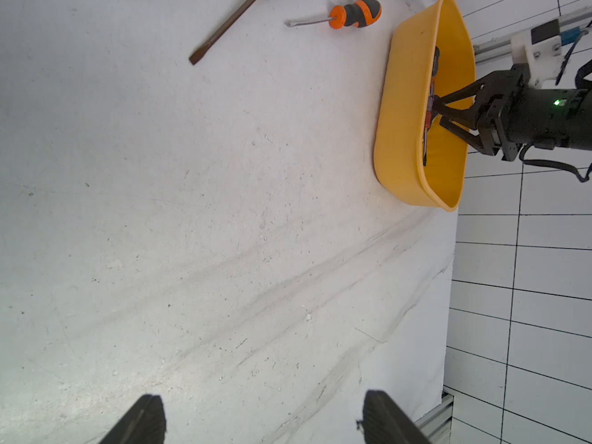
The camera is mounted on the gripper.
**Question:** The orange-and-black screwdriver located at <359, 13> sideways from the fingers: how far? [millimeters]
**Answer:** It comes to 115 millimeters to the right.

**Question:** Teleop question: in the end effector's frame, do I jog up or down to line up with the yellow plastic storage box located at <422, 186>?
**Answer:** Move the gripper down.

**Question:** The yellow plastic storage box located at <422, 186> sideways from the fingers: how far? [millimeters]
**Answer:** It comes to 196 millimeters to the right.

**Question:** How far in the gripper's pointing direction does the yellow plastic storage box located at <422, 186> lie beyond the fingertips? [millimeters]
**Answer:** About 273 millimeters, forward only.

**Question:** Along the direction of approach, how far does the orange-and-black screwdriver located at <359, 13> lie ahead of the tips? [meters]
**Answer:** About 0.328 meters along the axis.

